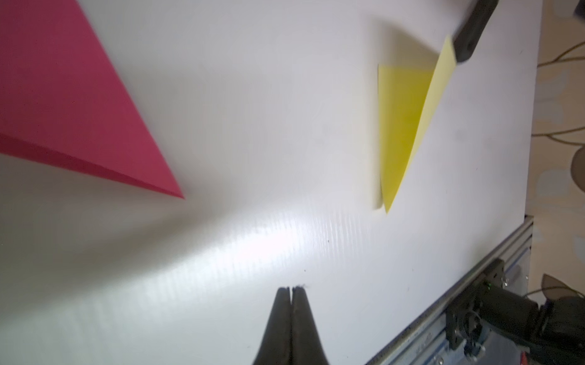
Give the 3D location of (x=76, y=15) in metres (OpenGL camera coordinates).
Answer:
(-0.099, 0.072, -0.094)

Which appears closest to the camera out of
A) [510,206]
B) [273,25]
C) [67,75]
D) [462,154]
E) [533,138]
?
[67,75]

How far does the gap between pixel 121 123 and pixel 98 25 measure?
4.4 cm

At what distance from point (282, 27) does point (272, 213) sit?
12.4cm

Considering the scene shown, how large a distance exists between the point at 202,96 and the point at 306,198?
10.0 cm

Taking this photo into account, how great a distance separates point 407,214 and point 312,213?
0.437 feet

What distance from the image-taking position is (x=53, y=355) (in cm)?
10.7

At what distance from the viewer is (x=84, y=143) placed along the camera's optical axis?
0.327 feet

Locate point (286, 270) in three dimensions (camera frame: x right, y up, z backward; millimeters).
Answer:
(-5, -66, -169)

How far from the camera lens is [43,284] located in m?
0.102

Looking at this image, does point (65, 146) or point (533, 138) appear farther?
point (533, 138)

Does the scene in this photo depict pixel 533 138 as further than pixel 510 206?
Yes

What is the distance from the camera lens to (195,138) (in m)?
0.126

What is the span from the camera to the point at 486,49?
0.967 feet

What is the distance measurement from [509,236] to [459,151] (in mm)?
302

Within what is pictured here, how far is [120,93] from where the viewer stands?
105 mm

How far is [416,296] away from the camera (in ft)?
0.894

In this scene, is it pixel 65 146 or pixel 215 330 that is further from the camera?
pixel 215 330

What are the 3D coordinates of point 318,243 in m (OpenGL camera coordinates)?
(0.023, -0.050, -0.182)

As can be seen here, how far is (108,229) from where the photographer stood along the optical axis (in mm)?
113

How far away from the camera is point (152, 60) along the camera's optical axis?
0.111m

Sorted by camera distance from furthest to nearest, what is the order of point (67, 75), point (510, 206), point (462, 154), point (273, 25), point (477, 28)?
1. point (510, 206)
2. point (462, 154)
3. point (477, 28)
4. point (273, 25)
5. point (67, 75)

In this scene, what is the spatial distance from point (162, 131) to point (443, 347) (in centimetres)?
44.3
